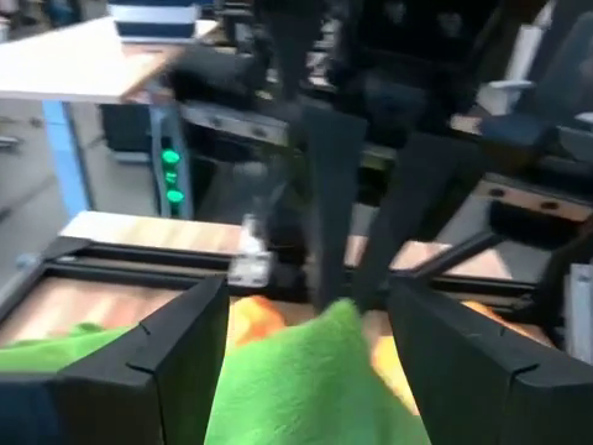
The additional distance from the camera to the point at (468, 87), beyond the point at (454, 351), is 0.079 metres.
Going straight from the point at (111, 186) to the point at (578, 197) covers 2.739 metres.
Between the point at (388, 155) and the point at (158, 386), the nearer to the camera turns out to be the point at (158, 386).
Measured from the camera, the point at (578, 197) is 0.159 metres away.
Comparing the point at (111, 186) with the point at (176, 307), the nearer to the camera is the point at (176, 307).
